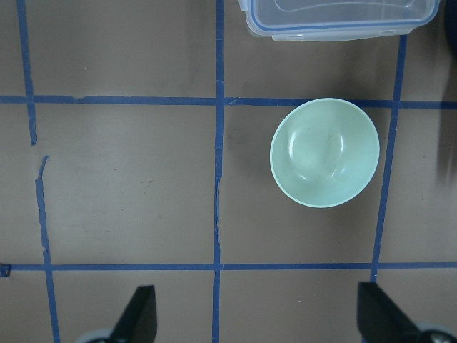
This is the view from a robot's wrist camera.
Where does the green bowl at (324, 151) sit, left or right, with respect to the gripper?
Right

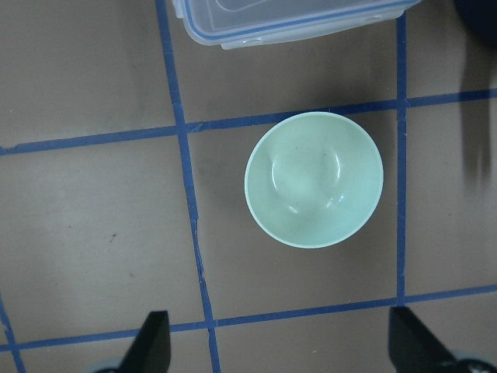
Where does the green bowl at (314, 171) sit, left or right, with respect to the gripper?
Right

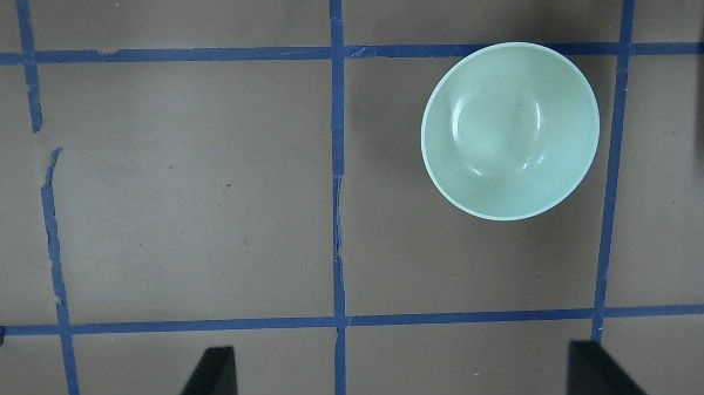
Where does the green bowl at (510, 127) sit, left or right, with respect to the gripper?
Right

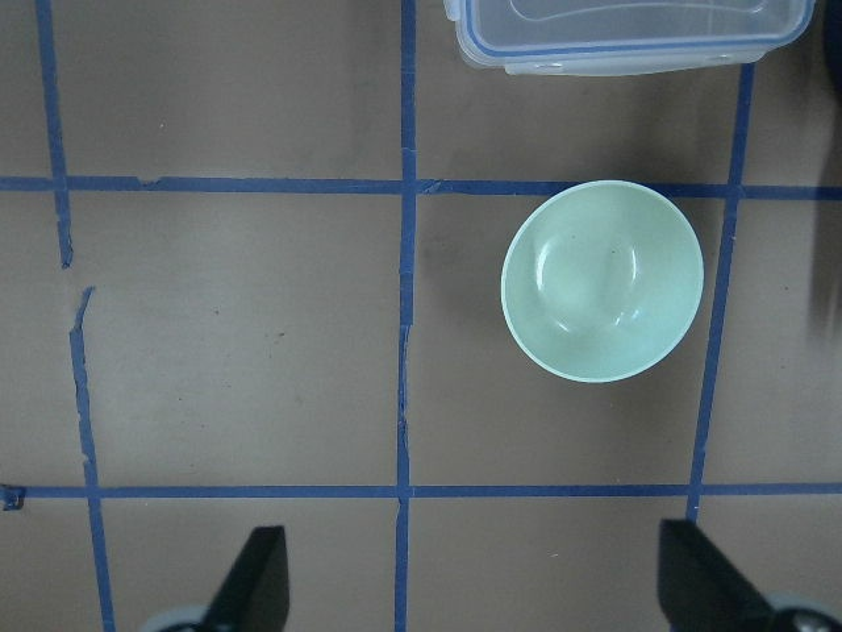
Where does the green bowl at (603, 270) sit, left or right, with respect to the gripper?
Right

